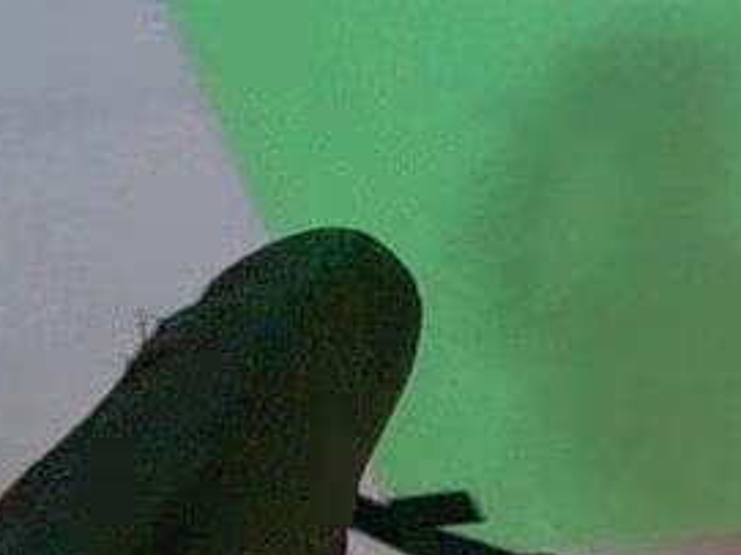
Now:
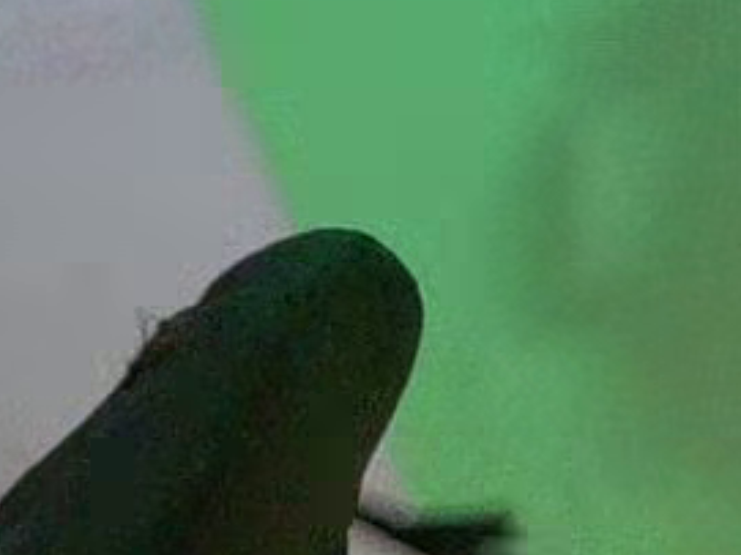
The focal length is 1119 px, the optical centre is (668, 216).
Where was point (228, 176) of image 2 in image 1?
[218, 209]
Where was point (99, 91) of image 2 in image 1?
[104, 136]
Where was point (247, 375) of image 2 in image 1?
on the gripper
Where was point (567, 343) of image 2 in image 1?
[522, 353]
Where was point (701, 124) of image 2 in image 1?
[633, 155]
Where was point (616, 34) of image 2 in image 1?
[556, 78]
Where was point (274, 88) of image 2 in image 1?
[260, 131]
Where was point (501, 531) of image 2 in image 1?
[468, 532]
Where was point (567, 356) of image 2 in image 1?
[523, 366]
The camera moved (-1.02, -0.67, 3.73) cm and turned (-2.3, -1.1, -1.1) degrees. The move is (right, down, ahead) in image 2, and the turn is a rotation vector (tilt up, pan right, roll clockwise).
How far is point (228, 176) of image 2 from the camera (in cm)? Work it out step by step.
Match in image 1: (218, 209)
Lens distortion: small
Corrected for the turn = (218, 209) rotated by (2.3, 1.1, 1.1) degrees = (243, 156)
Disparity in y = 156 - 176 = -20 px
Pixels from centre = 156 - 216 = -60 px
Depth = (focal length × move down - pixels from centre × move ahead) / disparity = (1119 × (-0.67) - (-60) × 3.73) / (-20) = (-749.73 - (-223.8)) / (-20) = -525.93 / (-20) = 26.3 cm
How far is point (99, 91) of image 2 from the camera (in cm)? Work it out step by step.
Match in image 1: (104, 136)
Lens distortion: small
Corrected for the turn = (104, 136) rotated by (2.3, 1.1, 1.1) degrees = (131, 81)
Disparity in x = 131 - 99 = 32 px
Pixels from centre = 131 - 668 = -537 px
Depth = (focal length × move right - pixels from centre × move ahead) / disparity = (1119 × (-1.02) - (-537) × 3.73) / 32 = (-1141.38 - (-2003.01)) / 32 = 861.63 / 32 = 26.9 cm
